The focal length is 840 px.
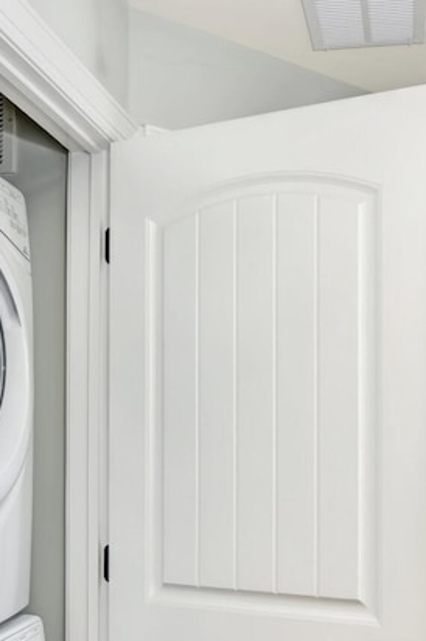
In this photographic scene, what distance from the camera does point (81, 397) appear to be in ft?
6.39

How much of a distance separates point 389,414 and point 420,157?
0.49 m

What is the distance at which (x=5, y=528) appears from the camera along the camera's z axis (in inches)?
68.2

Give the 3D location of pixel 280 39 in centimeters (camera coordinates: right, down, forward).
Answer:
(18, -71, 228)

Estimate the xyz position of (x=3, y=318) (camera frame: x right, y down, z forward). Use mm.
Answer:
(-424, 3, 1814)

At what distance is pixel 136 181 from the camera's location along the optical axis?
1.96 meters

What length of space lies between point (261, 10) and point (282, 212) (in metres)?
0.65

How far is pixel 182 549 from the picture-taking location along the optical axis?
1777 mm

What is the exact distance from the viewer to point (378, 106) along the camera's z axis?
1.67 m

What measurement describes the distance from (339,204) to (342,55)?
0.81 metres

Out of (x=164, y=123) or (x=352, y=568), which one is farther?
(x=164, y=123)

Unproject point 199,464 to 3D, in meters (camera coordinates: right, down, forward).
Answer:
(-0.03, 0.31, 1.77)

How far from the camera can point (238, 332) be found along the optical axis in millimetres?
1768

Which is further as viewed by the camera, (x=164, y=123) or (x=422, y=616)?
(x=164, y=123)

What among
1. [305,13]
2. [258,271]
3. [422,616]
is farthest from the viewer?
[305,13]

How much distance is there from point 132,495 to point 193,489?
0.16 meters

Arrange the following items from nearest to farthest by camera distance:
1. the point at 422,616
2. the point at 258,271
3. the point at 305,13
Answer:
the point at 422,616, the point at 258,271, the point at 305,13

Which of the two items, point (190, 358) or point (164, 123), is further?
point (164, 123)

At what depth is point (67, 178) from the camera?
6.74 feet

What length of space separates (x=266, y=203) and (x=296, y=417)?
0.45 metres

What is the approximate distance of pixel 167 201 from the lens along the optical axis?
1.91 meters

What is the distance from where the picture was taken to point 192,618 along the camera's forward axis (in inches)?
68.8

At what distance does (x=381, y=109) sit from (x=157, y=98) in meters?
0.71
